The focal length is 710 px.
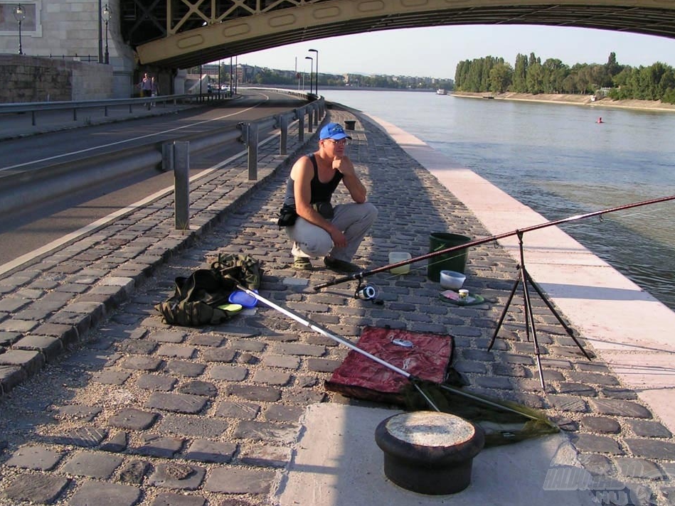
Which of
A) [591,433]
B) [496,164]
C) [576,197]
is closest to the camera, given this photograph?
[591,433]

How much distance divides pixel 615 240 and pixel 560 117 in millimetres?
55995

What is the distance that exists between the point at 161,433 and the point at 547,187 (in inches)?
587

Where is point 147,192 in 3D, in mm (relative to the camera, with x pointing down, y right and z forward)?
(-877, -2770, 10326)

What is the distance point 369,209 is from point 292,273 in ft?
2.99

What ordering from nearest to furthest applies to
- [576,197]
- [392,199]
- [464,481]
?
1. [464,481]
2. [392,199]
3. [576,197]

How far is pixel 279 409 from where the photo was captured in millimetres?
3646

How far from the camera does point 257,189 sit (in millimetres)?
10674

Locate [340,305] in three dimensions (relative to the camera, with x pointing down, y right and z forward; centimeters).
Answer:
(40, 2, 541)

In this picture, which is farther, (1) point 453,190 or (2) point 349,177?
(1) point 453,190

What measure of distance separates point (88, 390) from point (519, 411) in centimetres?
223

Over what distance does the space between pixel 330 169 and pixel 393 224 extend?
280 cm

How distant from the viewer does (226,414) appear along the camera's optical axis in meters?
3.55

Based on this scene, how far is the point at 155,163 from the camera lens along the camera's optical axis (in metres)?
5.48

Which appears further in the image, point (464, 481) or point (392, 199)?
point (392, 199)

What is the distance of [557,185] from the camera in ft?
56.6

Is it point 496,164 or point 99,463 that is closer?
point 99,463

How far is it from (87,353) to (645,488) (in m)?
3.06

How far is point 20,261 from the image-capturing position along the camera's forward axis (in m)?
5.94

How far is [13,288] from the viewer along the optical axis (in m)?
5.12

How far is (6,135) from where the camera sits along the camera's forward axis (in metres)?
18.7

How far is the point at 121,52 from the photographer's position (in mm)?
44295

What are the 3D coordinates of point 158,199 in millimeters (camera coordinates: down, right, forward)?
(-711, -2364, 9373)
